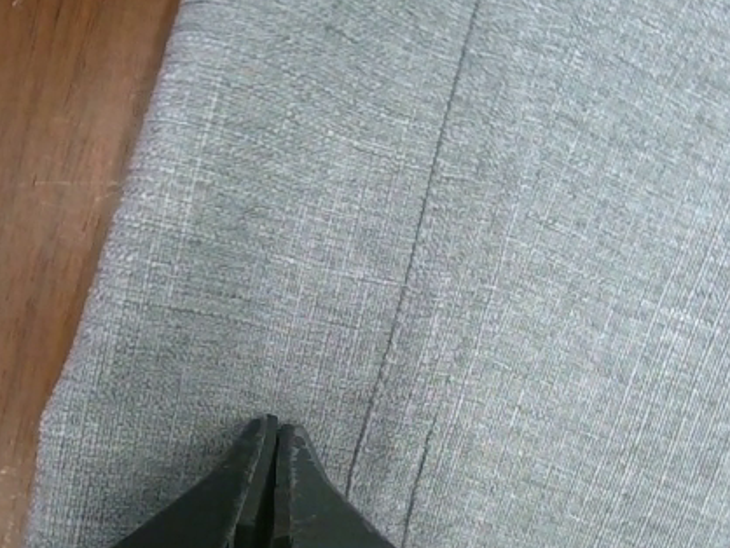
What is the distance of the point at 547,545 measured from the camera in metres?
0.161

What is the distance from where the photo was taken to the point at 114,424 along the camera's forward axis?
13.0 cm

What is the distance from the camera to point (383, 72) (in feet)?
0.483

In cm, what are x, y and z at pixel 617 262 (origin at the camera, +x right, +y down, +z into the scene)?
(5.9, -0.2, 16.6)

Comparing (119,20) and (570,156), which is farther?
(570,156)

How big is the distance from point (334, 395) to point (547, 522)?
6.2cm

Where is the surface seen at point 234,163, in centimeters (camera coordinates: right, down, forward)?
(-2.6, -2.2, 13.7)

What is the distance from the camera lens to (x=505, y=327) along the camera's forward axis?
158 millimetres

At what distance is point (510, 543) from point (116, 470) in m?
0.092

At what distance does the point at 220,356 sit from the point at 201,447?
19mm

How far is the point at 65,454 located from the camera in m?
0.127

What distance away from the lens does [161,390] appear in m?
0.133

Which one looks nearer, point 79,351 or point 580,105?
point 79,351

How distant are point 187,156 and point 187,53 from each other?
0.020m

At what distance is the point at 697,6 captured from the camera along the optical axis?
169 mm

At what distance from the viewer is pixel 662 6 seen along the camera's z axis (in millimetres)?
167

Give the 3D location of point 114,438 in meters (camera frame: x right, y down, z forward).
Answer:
(-0.050, 0.033, 0.130)

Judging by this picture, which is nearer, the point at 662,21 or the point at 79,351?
the point at 79,351

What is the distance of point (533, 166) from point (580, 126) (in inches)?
0.60

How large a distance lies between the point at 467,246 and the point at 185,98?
0.221ft

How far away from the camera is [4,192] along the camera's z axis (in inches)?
5.34
